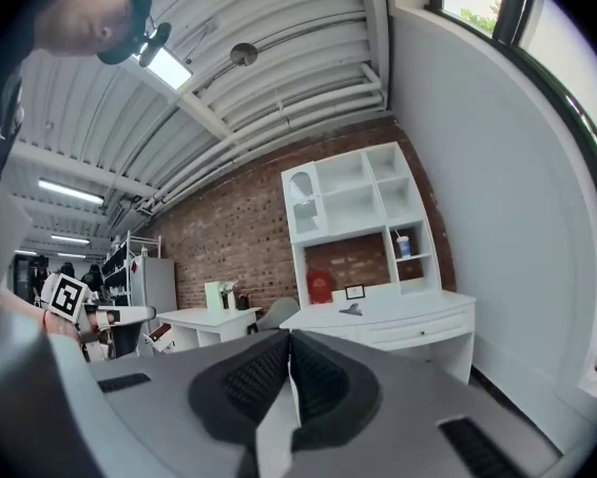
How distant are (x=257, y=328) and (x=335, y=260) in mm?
960

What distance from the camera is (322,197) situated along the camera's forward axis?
3.980 feet

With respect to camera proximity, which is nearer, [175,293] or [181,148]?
[181,148]

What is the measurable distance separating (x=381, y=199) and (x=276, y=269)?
3.710 ft

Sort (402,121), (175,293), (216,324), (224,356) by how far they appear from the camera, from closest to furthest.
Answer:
(224,356), (216,324), (402,121), (175,293)

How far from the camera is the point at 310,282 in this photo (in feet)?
4.307

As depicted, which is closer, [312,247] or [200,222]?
[312,247]

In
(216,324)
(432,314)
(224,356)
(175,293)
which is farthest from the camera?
(175,293)

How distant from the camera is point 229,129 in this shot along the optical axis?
1747 mm

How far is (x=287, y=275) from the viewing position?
153.3 cm

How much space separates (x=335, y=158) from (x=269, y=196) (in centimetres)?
84.0

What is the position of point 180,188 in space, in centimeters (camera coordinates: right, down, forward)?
(-177.6, -80.1, 204.5)

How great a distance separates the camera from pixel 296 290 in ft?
4.832

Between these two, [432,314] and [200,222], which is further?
[200,222]

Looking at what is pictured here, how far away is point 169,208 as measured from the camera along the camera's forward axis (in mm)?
2527

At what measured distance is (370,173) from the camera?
112.7cm

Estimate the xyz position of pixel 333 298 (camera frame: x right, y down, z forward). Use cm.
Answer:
(30.1, 49.6, 127.1)

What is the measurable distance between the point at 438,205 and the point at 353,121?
50.21 inches

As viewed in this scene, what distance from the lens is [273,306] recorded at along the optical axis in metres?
1.466

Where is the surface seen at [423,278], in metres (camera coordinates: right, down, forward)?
(1.004, 0.296, 1.067)

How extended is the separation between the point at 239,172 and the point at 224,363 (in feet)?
7.526

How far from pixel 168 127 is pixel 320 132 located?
6.183 feet

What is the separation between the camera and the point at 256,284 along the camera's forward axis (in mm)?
1626
